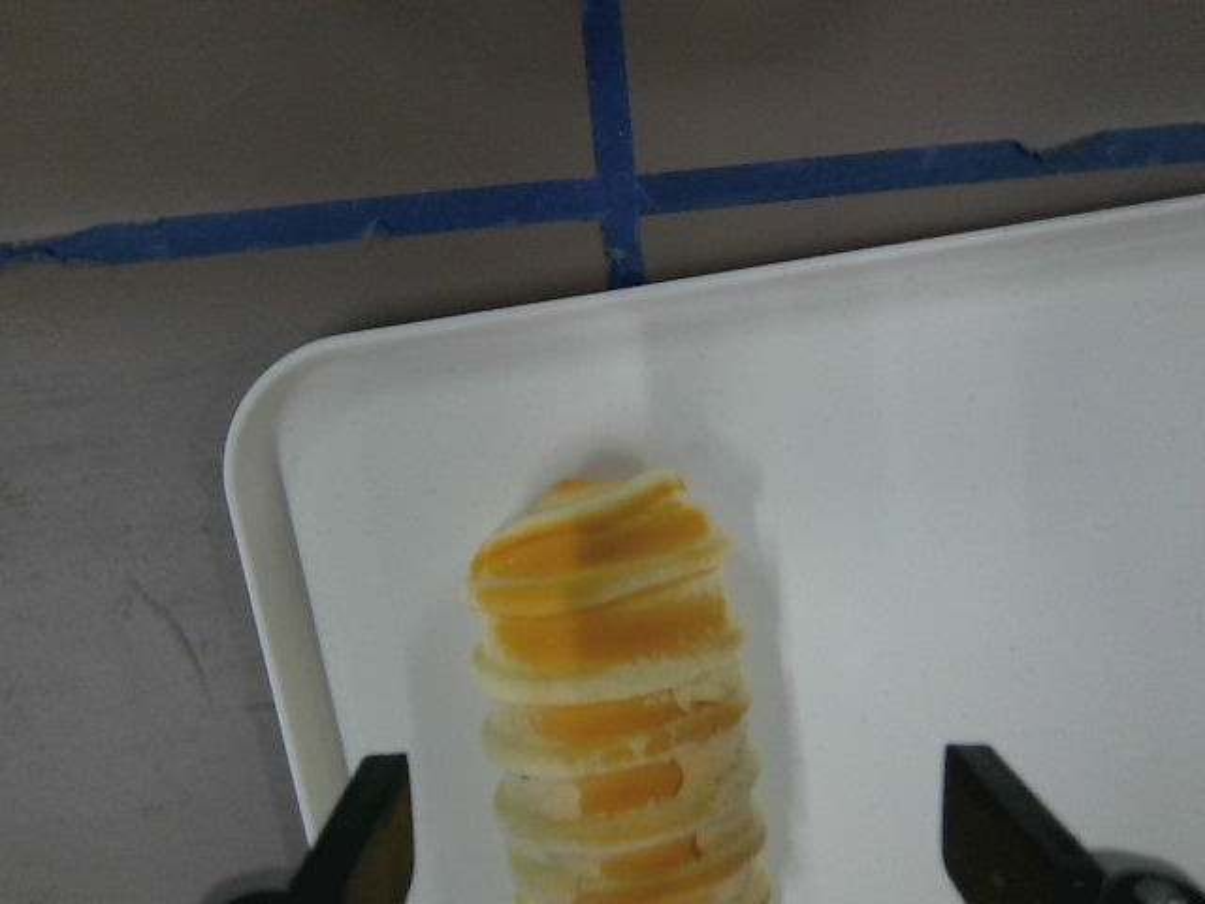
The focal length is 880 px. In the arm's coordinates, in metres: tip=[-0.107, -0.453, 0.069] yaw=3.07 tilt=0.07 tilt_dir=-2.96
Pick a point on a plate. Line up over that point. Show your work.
Plate: pixel (938, 437)
Going straight down, the gripper lands at: (648, 694)
Gap right in the image ≈ 0.083 m
Gap up in the image ≈ 0.052 m
Image right, in the arm's axes = (cos(yaw), sin(yaw)) = (cos(3.07), sin(3.07)) = (-0.997, 0.072)
Image up, in the arm's axes = (-sin(yaw), cos(yaw)) = (-0.072, -0.997)
Move = gap right × image right + gap up × image up = 0.083 × (-0.997, 0.072) + 0.052 × (-0.072, -0.997) = (-0.086, -0.046) m
Target = tip + move = (-0.107, -0.453) + (-0.086, -0.046) = (-0.193, -0.499) m
Length of the move = √((-0.086)² + (-0.046)²) = 0.098 m
Lined up already (within 0.02 m)? 0.098 ≥ 0.02, so no
